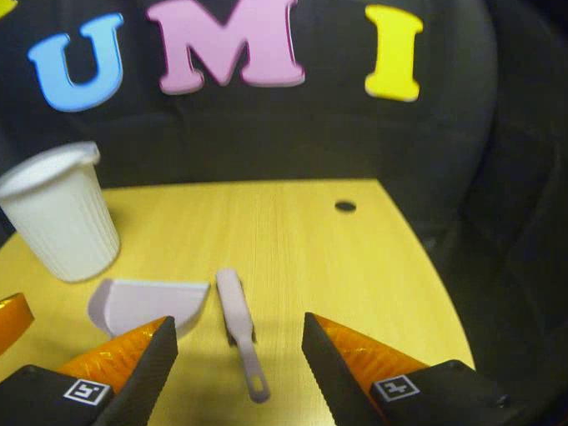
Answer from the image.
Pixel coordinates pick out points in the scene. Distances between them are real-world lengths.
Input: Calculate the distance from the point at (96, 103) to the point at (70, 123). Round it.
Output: It's about 0.09m.
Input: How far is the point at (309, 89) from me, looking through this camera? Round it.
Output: I'd say 0.42m.
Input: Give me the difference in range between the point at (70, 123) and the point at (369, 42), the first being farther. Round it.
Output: About 0.06m further away.
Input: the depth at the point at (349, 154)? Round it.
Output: Maybe 0.53m.
